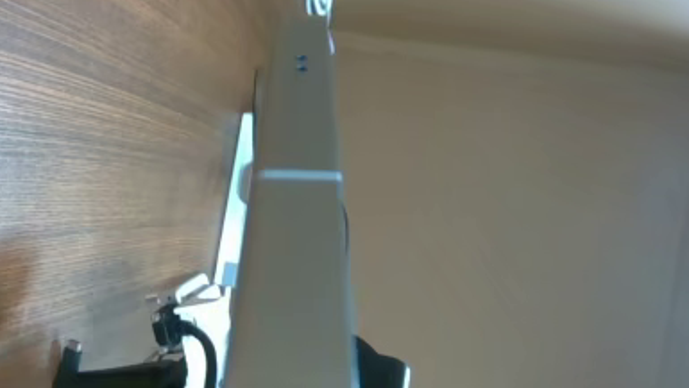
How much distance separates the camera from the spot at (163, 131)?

46.4 centimeters

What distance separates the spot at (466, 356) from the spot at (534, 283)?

17.3 centimeters

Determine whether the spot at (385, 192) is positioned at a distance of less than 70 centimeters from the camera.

no

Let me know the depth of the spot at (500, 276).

102.4 centimeters

